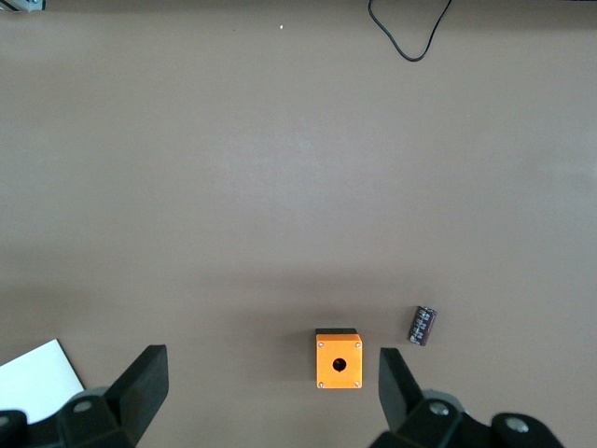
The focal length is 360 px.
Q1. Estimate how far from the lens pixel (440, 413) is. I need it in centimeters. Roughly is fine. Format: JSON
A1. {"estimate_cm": 10}

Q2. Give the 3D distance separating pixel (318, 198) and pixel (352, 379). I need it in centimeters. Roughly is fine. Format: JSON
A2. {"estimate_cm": 30}

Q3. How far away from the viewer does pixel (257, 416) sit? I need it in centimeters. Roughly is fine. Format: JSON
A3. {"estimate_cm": 64}

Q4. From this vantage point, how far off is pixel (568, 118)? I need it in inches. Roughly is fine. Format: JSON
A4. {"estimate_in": 24}

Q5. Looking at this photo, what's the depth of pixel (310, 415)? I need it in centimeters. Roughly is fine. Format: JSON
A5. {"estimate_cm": 64}

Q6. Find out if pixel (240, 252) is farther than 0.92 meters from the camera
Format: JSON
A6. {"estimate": false}

